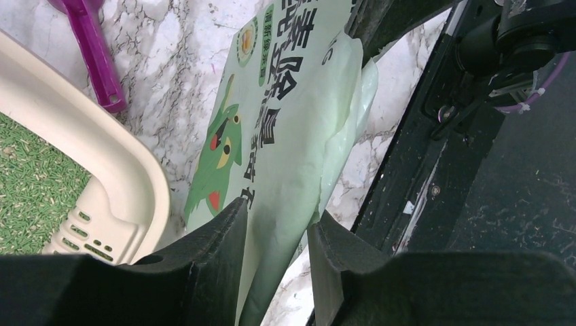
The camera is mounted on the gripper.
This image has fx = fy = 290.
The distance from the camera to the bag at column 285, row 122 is 13.1 cm.
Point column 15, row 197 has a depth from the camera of 29.3 cm.
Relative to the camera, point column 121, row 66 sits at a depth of 31.9 cm.
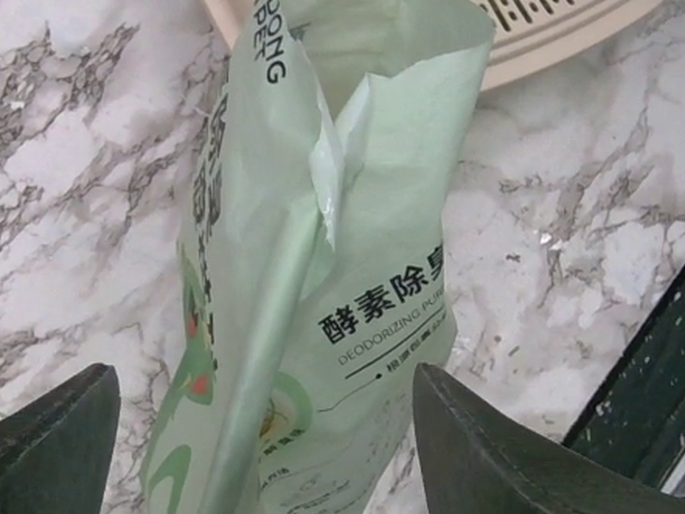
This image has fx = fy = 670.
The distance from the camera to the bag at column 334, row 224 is 18.5 cm.
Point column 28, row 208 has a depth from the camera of 40.3 cm.
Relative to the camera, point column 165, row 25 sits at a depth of 43.8 cm.
